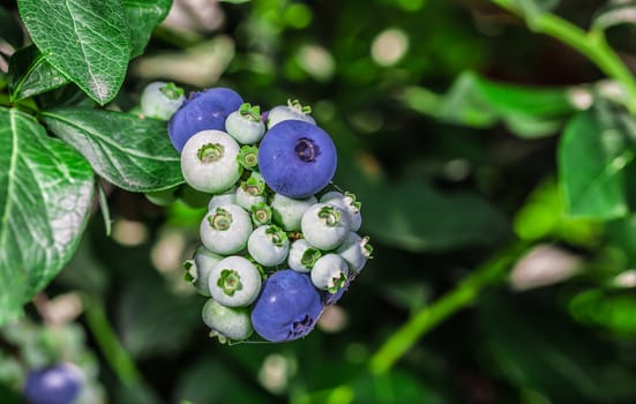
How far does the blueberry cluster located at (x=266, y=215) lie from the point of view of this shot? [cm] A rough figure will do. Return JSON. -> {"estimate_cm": 24}
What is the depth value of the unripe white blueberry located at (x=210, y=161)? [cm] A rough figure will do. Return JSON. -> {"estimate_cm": 24}
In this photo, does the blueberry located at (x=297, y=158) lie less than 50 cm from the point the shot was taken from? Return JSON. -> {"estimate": true}
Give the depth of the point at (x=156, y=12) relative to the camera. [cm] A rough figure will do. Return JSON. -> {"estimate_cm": 27}
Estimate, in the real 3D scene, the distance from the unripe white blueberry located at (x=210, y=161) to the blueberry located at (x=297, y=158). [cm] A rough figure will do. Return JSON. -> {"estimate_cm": 2}
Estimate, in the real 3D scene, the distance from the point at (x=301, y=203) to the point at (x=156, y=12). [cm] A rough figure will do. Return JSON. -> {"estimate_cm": 6}
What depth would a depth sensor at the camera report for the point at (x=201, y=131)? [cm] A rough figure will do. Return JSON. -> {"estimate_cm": 25}
